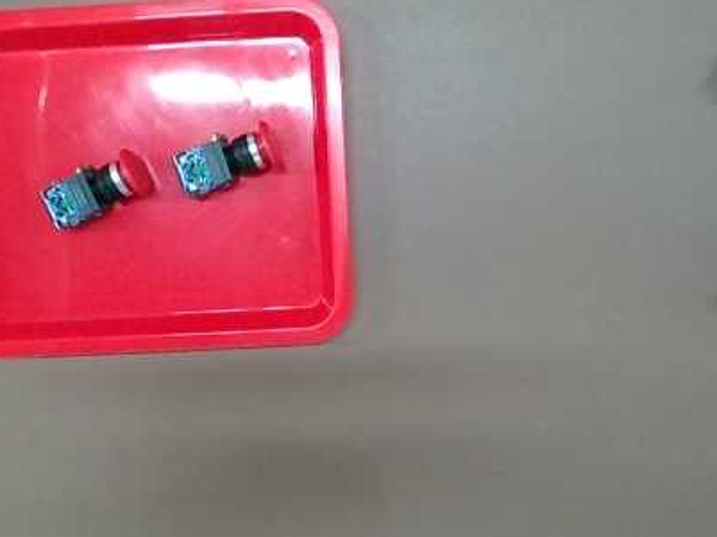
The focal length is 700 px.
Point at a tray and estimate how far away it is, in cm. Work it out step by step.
Pixel: (31, 95)
Edge pixels: (117, 4), (137, 351)
Apparent size = sqrt((137 - 117)^2 + (351 - 4)^2) = 348 px
Real size ≈ 26.6 cm
Distance = focal length * real size / apparent size = 700 * 26.6 / 348 = 53.5 cm
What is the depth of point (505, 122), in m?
0.55
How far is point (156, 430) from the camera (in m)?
0.60
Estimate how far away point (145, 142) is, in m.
0.56
